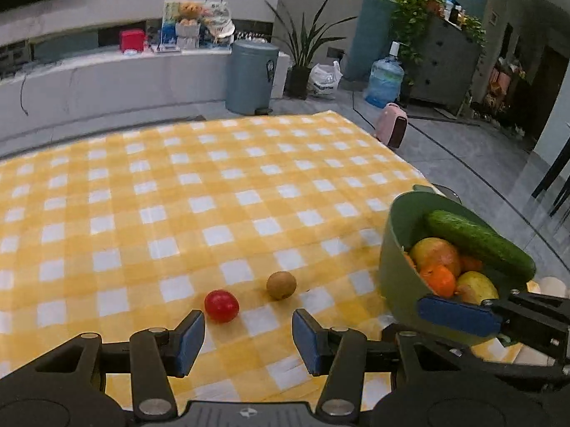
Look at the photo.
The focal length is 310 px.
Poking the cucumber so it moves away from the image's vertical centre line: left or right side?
Left.

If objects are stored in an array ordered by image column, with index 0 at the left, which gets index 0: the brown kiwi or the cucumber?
The brown kiwi.

